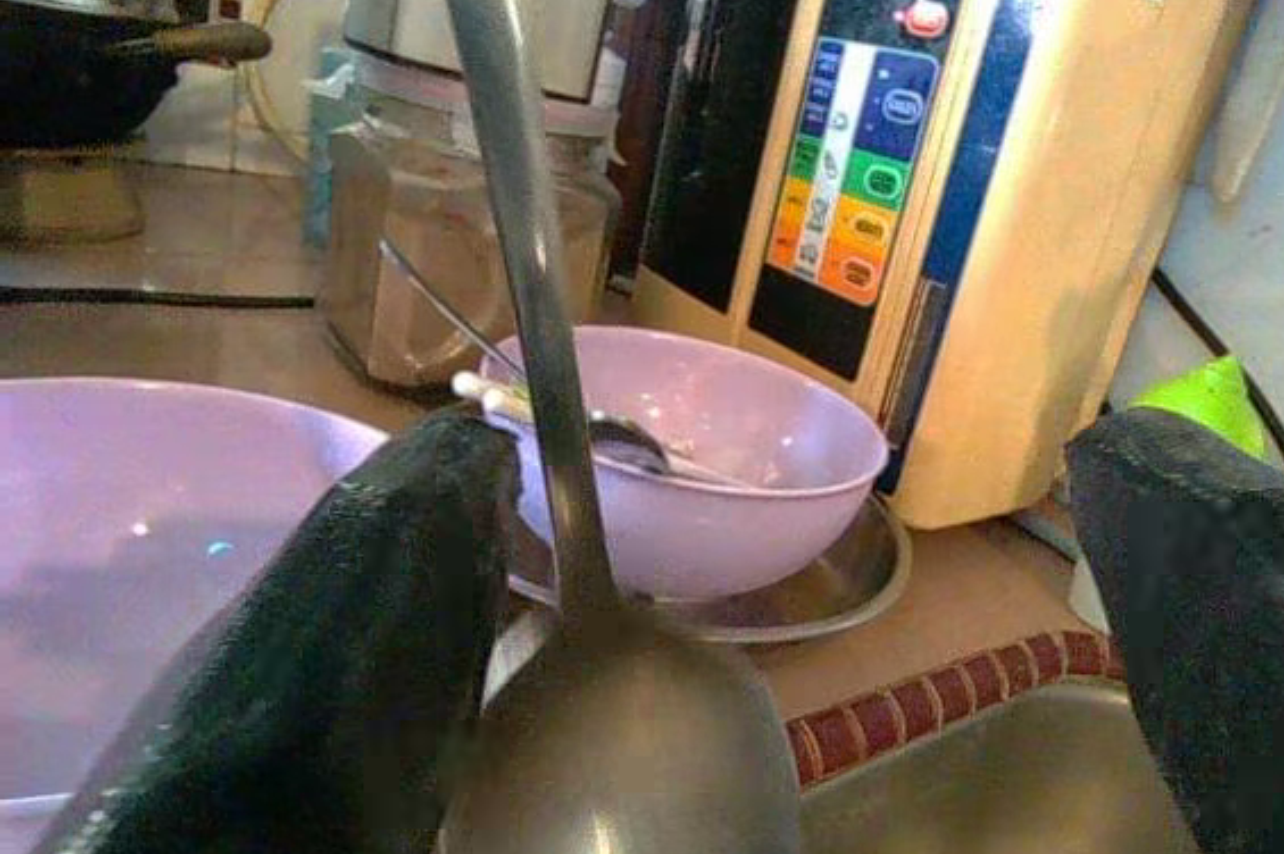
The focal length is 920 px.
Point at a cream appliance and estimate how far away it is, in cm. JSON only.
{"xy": [1023, 17], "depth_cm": 30.9}
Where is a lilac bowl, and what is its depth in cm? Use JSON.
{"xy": [755, 421], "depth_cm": 36.0}
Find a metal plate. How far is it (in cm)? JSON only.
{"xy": [855, 580], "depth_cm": 31.1}
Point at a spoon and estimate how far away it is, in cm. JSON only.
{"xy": [623, 802], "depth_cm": 9.4}
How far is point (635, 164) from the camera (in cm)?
49.6
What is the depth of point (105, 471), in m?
0.22
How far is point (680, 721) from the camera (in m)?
0.10
